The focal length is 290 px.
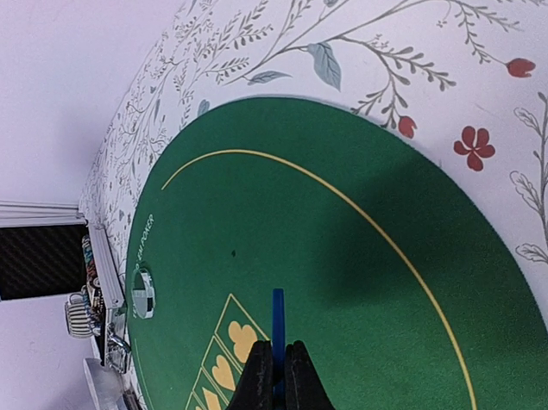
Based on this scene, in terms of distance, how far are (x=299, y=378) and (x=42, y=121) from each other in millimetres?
618

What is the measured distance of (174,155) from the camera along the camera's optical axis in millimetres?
266

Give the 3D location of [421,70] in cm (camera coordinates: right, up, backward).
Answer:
(6.4, 5.8, -10.7)

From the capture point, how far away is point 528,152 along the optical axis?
3.02 inches

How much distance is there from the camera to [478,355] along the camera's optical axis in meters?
0.08

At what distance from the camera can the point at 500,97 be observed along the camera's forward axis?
0.275ft

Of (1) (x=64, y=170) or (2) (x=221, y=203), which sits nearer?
(2) (x=221, y=203)

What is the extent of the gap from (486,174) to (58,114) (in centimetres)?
61.7

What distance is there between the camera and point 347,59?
5.33 inches

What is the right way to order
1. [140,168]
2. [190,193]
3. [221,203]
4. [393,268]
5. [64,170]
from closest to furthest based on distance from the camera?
[393,268]
[221,203]
[190,193]
[140,168]
[64,170]

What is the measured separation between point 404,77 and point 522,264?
9.2cm

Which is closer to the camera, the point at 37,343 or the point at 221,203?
the point at 221,203

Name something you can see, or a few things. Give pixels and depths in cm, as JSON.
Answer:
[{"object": "blue disc", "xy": [279, 320], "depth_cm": 9.2}]

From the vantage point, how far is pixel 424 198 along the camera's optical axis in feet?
0.35

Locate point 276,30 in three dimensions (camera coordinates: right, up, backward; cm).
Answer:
(0.2, 11.8, -17.5)

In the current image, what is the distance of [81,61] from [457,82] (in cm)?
47.1

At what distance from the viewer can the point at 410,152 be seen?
11.1 cm

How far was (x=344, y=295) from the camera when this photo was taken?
0.13 metres
